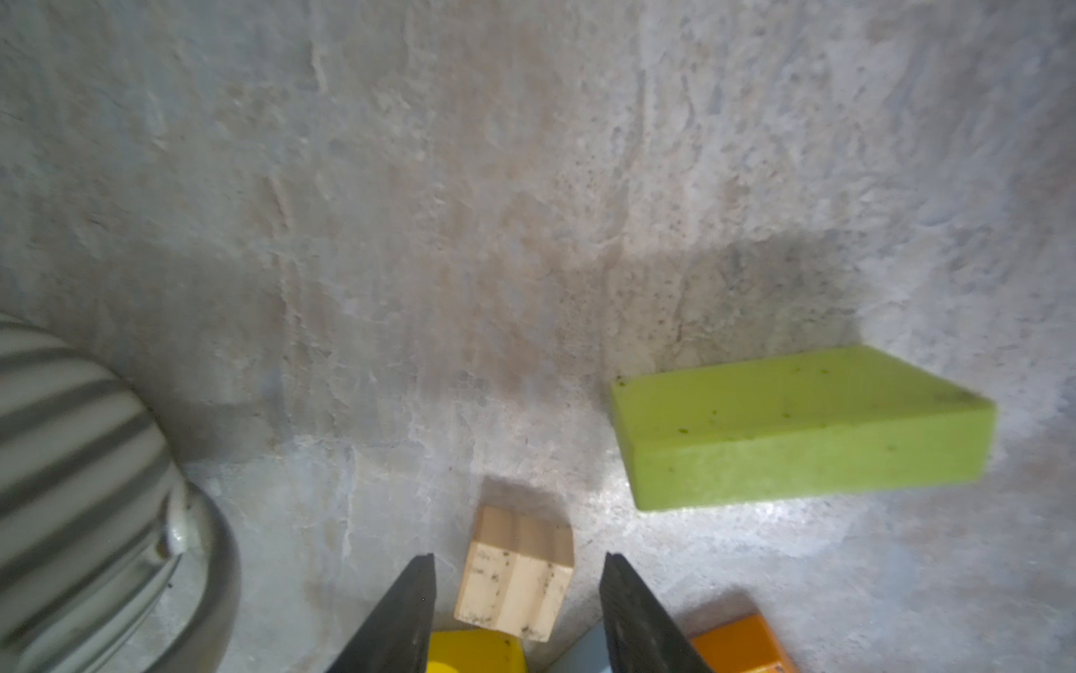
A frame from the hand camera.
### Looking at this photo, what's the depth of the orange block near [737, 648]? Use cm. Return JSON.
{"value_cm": 11.5}

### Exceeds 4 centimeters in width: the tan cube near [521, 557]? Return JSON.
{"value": false}

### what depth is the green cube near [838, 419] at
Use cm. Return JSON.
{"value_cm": 6.8}

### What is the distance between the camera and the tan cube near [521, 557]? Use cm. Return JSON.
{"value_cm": 10.3}

